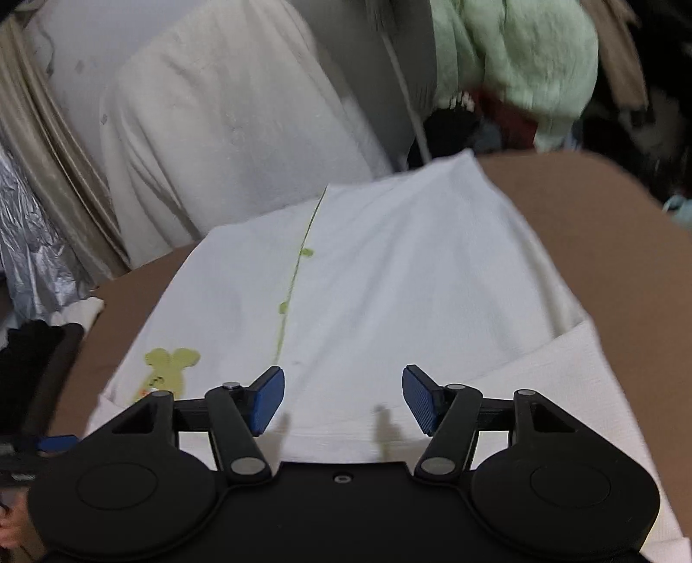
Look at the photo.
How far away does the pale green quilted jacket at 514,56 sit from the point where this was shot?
Around 54.9 cm
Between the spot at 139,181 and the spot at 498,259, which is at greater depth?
The spot at 139,181
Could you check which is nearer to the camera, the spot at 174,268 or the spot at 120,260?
The spot at 174,268
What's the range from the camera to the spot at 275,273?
Around 34.6 cm
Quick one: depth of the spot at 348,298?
Around 27.1 cm
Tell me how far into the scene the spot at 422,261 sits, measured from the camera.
Around 26.7 cm
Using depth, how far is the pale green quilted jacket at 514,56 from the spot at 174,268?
Around 92.6 cm
